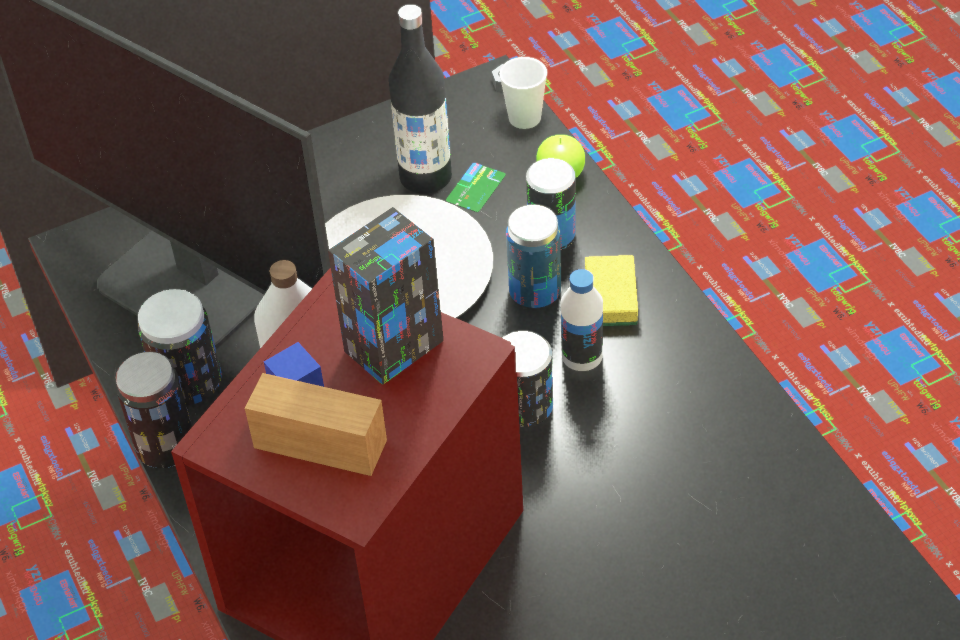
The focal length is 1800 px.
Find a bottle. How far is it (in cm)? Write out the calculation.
Location: (582, 323)
Endpoints: (561, 320), (602, 320)
Size in pixels = 602 - 561 = 41 px
True size ~ 5.2 cm
Depth = focal length * true size / size in pixels = 1800 * 5.2 / 41 = 228.3 cm
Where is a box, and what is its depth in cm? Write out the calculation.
Location: (387, 294)
Endpoints: (337, 304), (438, 287)
Size in pixels = sqrt((438 - 337)**2 + (304 - 287)**2) = 102 px
True size ~ 10.8 cm
Depth = focal length * true size / size in pixels = 1800 * 10.8 / 102 = 190.6 cm
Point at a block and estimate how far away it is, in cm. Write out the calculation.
Location: (316, 424)
Endpoints: (245, 407), (386, 440)
Size in pixels = sqrt((386 - 245)**2 + (440 - 407)**2) = 145 px
True size ~ 15.0 cm
Depth = focal length * true size / size in pixels = 1800 * 15.0 / 145 = 186.2 cm
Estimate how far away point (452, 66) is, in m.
3.747
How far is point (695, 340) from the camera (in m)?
2.371
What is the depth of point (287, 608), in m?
2.114
